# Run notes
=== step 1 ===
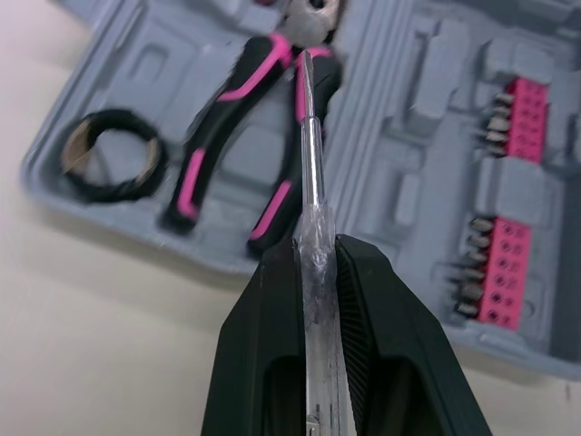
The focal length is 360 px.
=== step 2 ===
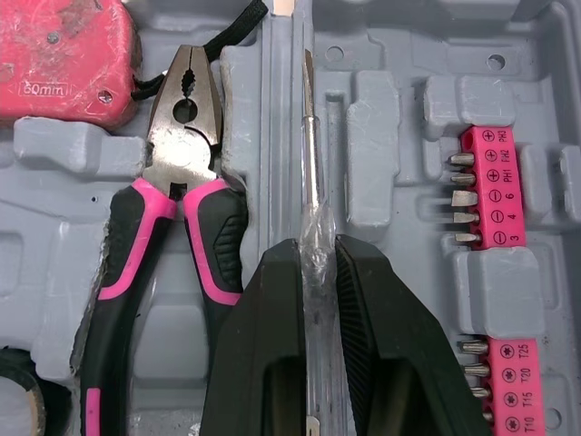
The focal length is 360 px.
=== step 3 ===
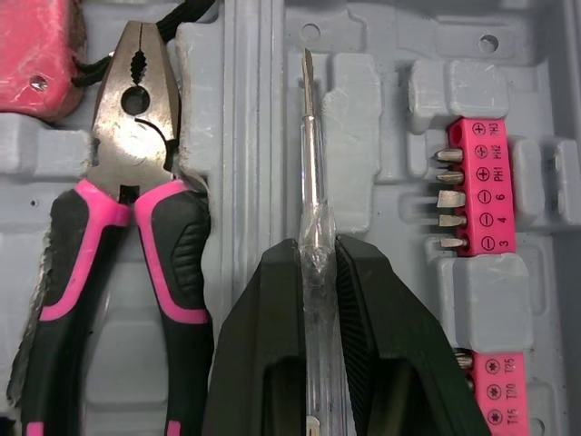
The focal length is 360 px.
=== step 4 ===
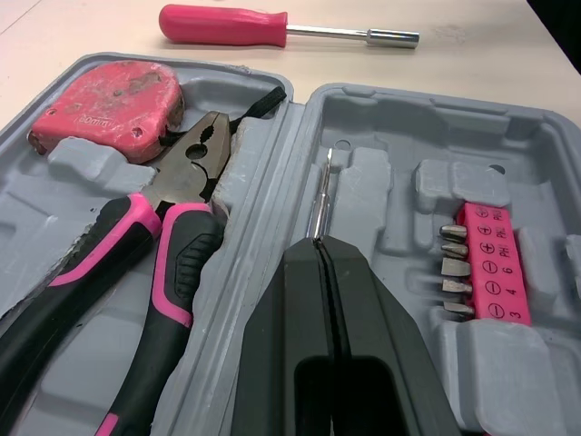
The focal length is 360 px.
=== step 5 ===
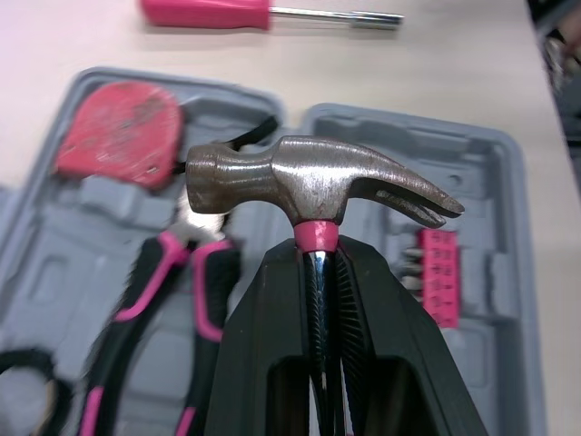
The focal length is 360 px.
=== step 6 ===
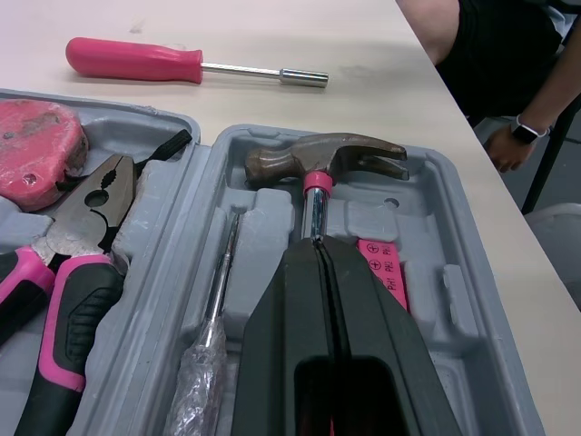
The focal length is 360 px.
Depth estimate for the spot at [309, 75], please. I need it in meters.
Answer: 0.241
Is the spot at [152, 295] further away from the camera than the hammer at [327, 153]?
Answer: no
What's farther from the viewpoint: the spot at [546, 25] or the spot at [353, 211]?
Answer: spot at [546, 25]
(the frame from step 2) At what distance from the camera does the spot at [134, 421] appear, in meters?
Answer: 0.120
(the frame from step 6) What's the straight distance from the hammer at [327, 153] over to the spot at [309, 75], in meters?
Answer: 0.108
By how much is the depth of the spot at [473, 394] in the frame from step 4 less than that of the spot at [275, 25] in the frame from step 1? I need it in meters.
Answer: 0.081
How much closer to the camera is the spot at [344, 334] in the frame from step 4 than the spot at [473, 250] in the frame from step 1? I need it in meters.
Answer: 0.089
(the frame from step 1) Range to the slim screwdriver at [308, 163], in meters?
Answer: 0.118
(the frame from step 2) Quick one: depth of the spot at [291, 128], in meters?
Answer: 0.125
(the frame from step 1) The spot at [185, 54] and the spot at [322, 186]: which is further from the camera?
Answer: spot at [185, 54]
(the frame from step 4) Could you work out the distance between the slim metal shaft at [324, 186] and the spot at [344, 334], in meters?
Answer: 0.081
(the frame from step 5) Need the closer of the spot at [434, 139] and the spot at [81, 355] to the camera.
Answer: spot at [81, 355]
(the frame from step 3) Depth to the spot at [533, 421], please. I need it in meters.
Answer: 0.123
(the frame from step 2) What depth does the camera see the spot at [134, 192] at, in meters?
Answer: 0.120
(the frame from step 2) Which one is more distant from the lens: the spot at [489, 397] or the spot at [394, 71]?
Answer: spot at [394, 71]
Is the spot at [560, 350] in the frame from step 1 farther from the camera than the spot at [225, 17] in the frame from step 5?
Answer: no
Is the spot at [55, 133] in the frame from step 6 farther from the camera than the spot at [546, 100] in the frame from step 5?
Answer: no
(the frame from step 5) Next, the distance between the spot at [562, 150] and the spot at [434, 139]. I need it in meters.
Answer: 0.074
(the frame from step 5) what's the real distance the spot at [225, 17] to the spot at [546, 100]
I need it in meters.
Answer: 0.200
